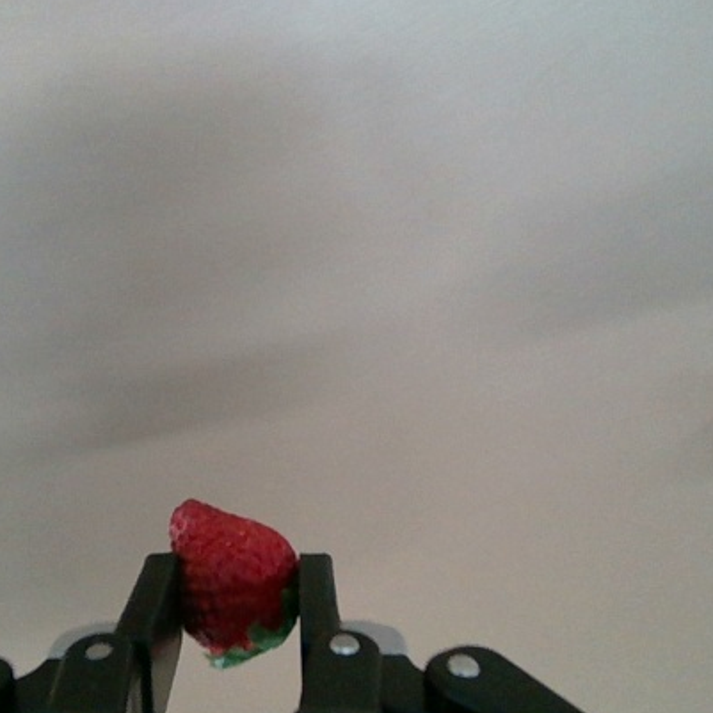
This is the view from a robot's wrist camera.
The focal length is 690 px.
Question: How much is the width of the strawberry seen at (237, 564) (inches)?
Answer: 1.0

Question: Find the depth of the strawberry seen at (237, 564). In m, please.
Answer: 0.150

